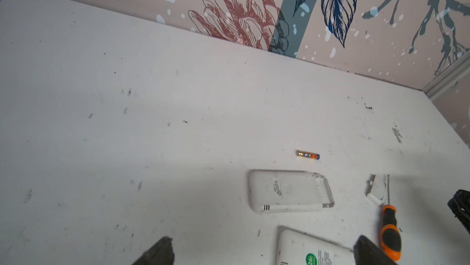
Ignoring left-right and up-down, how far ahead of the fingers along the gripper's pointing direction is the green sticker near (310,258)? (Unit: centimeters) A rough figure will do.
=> Roughly 8 centimeters.
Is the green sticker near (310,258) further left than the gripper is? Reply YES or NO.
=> NO.
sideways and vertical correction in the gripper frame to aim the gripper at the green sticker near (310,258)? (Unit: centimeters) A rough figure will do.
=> 6 centimeters to the right, 14 centimeters down.
